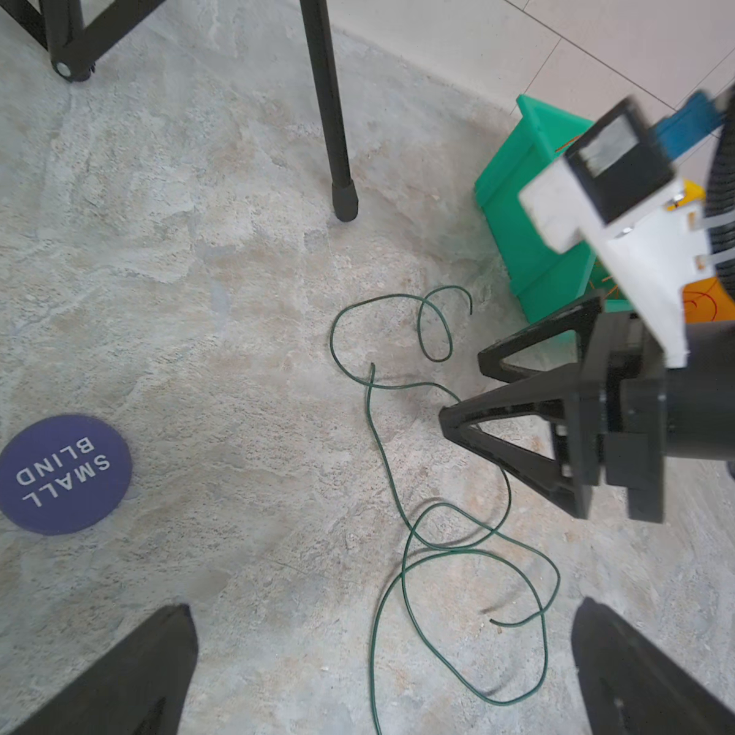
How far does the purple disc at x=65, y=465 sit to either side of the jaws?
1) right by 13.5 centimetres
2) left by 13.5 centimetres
2
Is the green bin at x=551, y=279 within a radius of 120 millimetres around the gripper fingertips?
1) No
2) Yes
1
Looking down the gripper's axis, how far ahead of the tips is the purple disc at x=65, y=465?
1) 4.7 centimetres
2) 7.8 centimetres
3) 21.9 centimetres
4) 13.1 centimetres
2
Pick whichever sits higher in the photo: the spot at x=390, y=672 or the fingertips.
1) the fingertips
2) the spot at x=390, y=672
1
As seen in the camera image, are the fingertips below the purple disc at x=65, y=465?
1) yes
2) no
1
